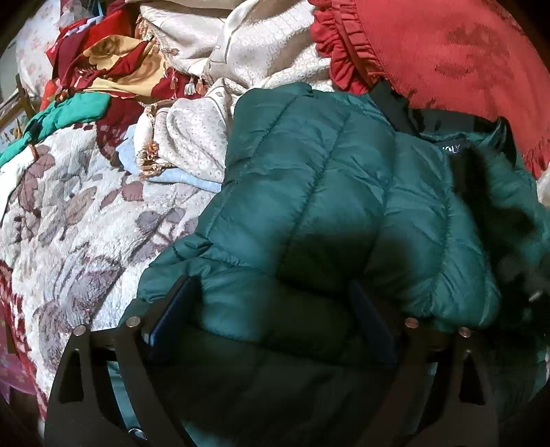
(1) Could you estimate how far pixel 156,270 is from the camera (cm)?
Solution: 11.0 centimetres
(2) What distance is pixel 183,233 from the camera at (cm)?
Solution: 16.5 centimetres
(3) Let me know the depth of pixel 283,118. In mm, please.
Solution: 143 millimetres
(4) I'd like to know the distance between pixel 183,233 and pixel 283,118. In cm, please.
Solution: 12.0 centimetres
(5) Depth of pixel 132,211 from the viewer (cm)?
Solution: 17.9 centimetres
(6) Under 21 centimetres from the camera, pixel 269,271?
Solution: Yes
